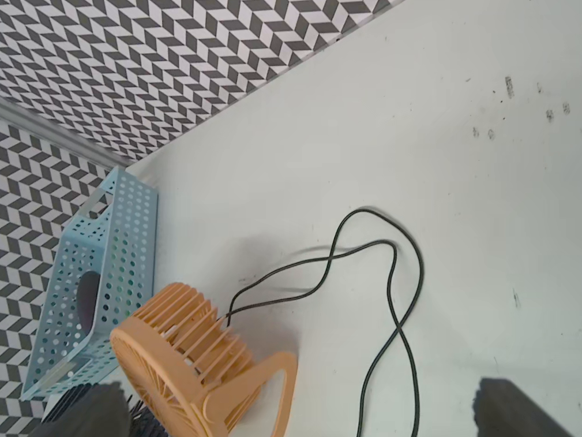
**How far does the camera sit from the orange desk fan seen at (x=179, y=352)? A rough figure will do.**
The estimated depth of the orange desk fan seen at (x=179, y=352) from the camera is 29 centimeters.

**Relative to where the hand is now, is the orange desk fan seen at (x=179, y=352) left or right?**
For alignment with the orange desk fan seen at (x=179, y=352), the direction of travel is left.

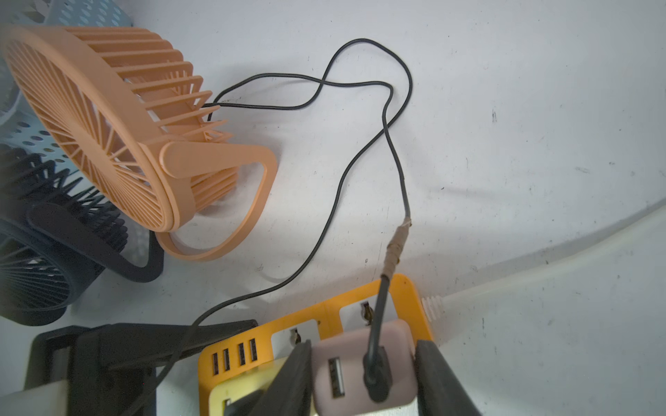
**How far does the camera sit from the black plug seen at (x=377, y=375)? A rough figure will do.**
The estimated depth of the black plug seen at (x=377, y=375) from the camera is 8 centimeters.

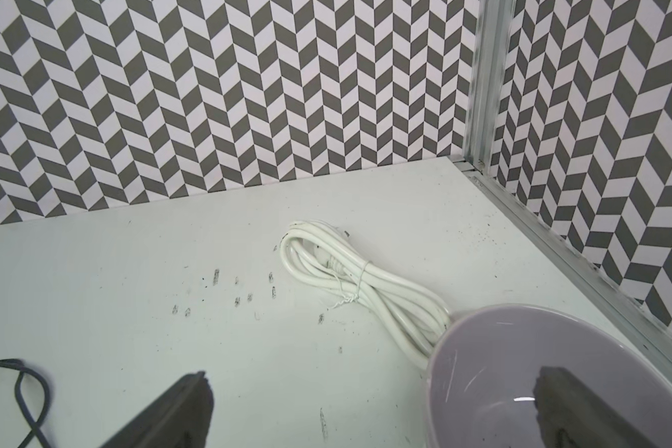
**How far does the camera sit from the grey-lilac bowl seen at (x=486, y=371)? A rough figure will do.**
The estimated depth of the grey-lilac bowl seen at (x=486, y=371) from the camera is 19 centimeters.

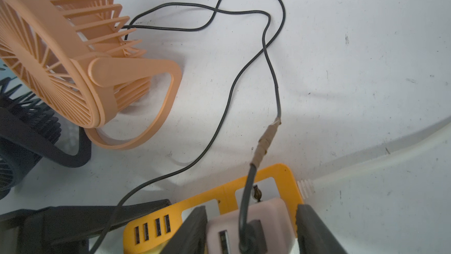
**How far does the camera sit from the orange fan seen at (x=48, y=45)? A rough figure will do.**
The estimated depth of the orange fan seen at (x=48, y=45) from the camera is 11 centimeters.

